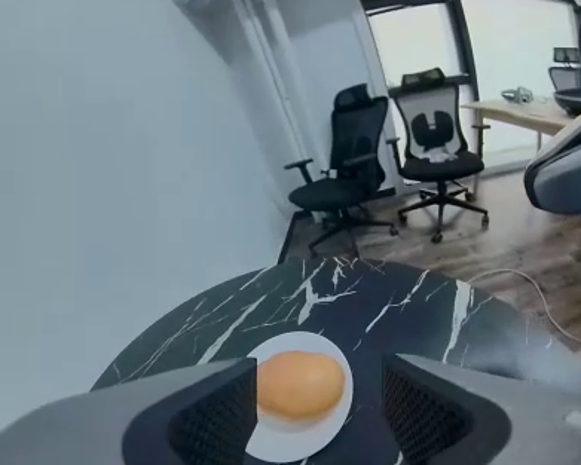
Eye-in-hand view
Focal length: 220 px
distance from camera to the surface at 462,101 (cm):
161.8
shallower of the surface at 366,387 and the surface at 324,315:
surface at 366,387
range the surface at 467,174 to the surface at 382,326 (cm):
127.5
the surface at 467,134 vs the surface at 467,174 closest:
surface at 467,174
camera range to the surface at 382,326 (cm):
25.3
